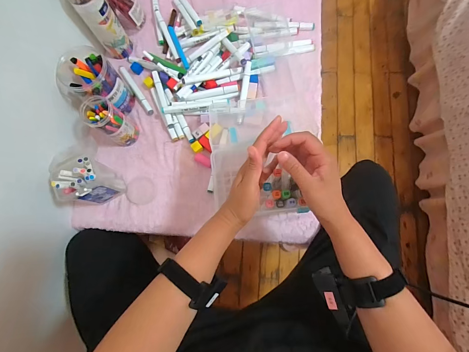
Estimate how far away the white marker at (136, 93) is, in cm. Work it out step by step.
Opposite edges: (119, 66), (152, 114)
Physical size parallel to the image plane ≈ 14.1 cm
Size in the image = √((152 − 119)² + (114 − 66)²) = 58 px
Focal length ≈ 260 px
Depth = focal length × physical size ÷ size in the image = 260 × 14.1 ÷ 58 = 63.2 cm
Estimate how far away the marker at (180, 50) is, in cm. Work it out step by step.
Opposite edges: (169, 25), (187, 70)
Physical size parallel to the image plane ≈ 11.7 cm
Size in the image = √((187 − 169)² + (70 − 25)²) = 48 px
Depth = focal length × physical size ÷ size in the image = 260 × 11.7 ÷ 48 = 63.4 cm
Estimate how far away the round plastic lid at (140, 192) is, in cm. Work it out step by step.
Opposite edges: (125, 191), (156, 191)
Physical size parallel to the image plane ≈ 6.8 cm
Size in the image = 156 − 125 = 31 px
Depth = focal length × physical size ÷ size in the image = 260 × 6.8 ÷ 31 = 57.0 cm
